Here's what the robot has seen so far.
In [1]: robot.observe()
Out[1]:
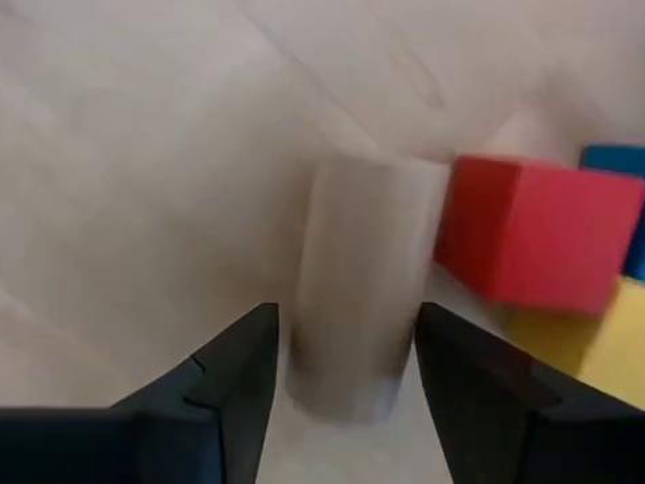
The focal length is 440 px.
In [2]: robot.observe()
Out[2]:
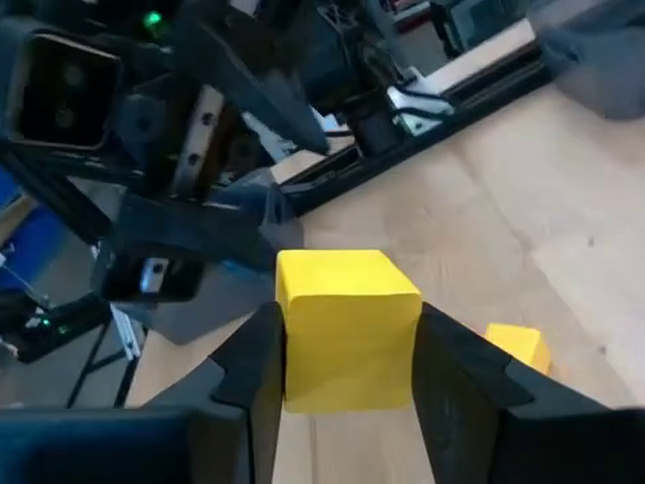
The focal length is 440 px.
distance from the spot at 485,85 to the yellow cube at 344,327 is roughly 49.6 centimeters
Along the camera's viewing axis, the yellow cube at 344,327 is 9.2 centimeters out.
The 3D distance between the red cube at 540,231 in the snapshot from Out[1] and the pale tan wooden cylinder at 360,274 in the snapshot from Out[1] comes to 3.8 centimeters.
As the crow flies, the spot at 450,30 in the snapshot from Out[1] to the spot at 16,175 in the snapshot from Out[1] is 11.4 centimeters.
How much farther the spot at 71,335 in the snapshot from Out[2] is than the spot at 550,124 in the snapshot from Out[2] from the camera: 24.1 centimeters.
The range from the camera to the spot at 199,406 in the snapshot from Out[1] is 5.8 centimeters.
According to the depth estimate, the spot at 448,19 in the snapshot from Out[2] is 203.9 centimeters from the camera.
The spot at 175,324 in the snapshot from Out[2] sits 45.8 centimeters from the camera.
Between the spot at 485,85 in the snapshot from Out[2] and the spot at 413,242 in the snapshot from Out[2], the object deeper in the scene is the spot at 485,85 in the snapshot from Out[2].
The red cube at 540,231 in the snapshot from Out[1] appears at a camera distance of 9.1 centimeters.
